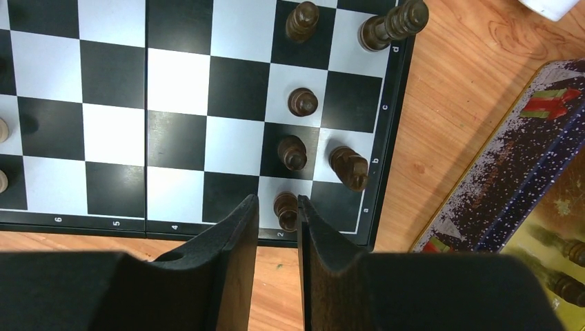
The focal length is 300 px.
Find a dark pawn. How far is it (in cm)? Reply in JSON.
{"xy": [303, 17], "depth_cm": 13.1}
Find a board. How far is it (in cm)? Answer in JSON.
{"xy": [147, 84], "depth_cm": 15.5}
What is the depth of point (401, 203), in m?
0.204
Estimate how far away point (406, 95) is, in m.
0.186
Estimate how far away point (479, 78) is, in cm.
18.8
